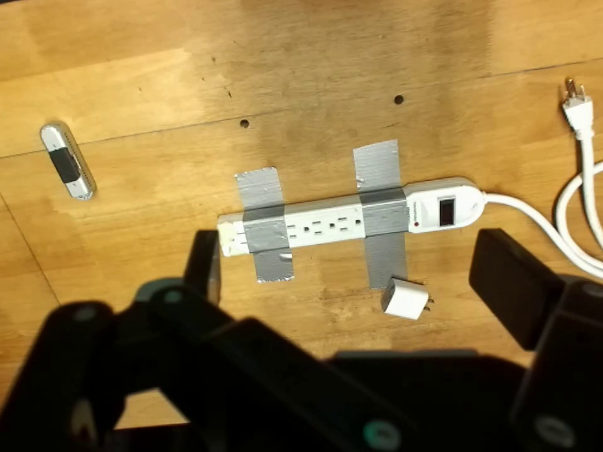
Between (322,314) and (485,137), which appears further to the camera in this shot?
(322,314)

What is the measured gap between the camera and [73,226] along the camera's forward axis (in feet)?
1.848

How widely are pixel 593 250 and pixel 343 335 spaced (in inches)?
12.30

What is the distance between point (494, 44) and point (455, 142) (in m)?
0.100

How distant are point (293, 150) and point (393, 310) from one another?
22.8 centimetres

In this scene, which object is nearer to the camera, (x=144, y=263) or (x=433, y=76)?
(x=433, y=76)

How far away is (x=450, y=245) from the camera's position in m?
0.550

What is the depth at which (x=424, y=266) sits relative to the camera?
0.564m

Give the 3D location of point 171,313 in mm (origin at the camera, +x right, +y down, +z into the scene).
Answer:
(-29, 19, 100)

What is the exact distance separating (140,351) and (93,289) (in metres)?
0.567

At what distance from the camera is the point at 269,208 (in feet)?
1.783

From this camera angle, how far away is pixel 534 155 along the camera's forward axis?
50.8 centimetres

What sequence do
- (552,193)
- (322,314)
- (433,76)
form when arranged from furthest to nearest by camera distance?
(322,314) → (552,193) → (433,76)

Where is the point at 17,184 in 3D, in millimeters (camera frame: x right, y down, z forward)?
(-344, -51, 538)

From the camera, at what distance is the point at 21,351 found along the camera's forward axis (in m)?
0.665

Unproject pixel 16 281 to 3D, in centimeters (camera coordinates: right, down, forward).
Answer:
(-38.7, 7.6, 60.5)

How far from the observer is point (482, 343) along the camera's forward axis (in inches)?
24.19

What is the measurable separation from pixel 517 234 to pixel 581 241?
0.252 feet

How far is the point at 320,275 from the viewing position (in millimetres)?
573

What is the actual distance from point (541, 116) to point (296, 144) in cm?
25.2

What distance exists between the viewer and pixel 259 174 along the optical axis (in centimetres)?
52.4

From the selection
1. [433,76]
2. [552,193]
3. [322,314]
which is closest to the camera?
[433,76]

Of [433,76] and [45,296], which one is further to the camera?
[45,296]
